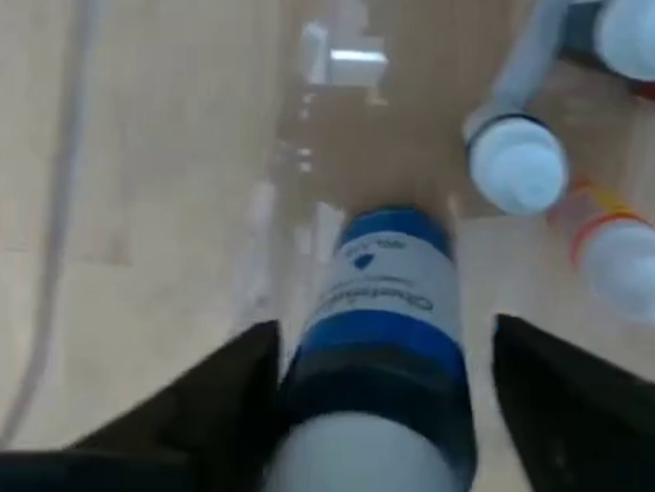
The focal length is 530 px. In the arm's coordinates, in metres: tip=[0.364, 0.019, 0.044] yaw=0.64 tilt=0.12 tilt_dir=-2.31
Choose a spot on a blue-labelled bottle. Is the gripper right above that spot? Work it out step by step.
Blue-labelled bottle: pixel (378, 293)
Where the gripper would land: (387, 244)
Offset right in the picture ~ 0.000 m
Offset up in the picture ~ 0.013 m (measured parallel to the ground, though from here the point appears below the landing spot)
Picture right, in the arm's axes = (cos(yaw), sin(yaw)) = (cos(0.64), sin(0.64)) = (0.802, 0.597)
Picture up, in the arm's axes = (-sin(yaw), cos(yaw)) = (-0.597, 0.802)
Move = offset right * picture right + offset up * picture up = 0.000 * (0.802, 0.597) + 0.013 * (-0.597, 0.802) = (-0.008, 0.010) m
New position = tip + move = (0.364, 0.019) + (-0.008, 0.010) = (0.356, 0.029) m
Distance to move = sqrt((-0.008)**2 + 0.010**2) = 0.013 m
Lined up (within 0.02 m)? 0.013 < 0.02, so yes
